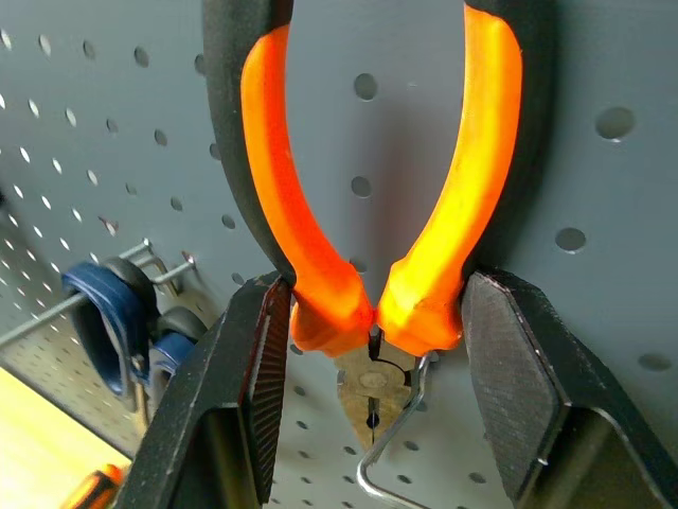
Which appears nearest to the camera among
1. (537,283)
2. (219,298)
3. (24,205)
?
(537,283)

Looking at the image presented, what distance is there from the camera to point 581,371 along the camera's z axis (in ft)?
0.203

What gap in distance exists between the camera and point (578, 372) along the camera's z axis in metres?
0.062

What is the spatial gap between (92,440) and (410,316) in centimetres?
42.2

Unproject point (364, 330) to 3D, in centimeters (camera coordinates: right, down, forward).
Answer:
(0.7, 1.8, 10.0)

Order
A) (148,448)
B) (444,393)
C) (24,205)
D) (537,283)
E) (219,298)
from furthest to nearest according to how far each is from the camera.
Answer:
(24,205) → (219,298) → (444,393) → (537,283) → (148,448)

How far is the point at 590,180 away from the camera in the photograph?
8.3 cm

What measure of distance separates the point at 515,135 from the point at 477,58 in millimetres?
15

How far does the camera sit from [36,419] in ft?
1.316

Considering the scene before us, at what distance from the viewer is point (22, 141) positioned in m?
0.174

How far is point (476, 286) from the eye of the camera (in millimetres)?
88

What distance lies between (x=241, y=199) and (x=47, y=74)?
0.121 meters

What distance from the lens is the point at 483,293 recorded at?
0.084 m

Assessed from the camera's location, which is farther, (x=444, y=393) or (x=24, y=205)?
(x=24, y=205)

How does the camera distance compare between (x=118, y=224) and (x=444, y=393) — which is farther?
(x=118, y=224)

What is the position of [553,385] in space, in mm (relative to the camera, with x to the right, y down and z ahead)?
(32, 19, 61)

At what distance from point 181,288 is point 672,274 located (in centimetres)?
16.1

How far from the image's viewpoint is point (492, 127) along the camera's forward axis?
0.070 metres

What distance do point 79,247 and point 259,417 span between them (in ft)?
0.582

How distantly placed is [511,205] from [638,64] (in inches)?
1.20

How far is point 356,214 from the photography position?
0.114 m

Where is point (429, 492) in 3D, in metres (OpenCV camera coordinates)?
(0.039, 0.097, 0.167)

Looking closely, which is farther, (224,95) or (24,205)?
(24,205)
